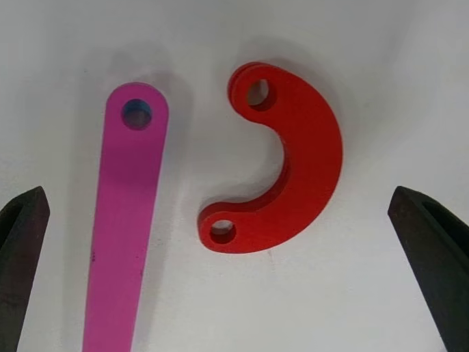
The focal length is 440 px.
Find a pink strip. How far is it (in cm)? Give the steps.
Position in the image: (134, 135)
Edges: (93, 233), (148, 239)
Apparent size = sqrt((148 - 93)^2 + (239 - 233)^2) = 55 px
Real size: about 1.9 cm
Depth = focal length * real size / apparent size = 440 * 1.9 / 55 = 15.2 cm
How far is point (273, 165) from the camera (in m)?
0.158
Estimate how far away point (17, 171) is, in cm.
15.3
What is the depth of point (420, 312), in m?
0.194
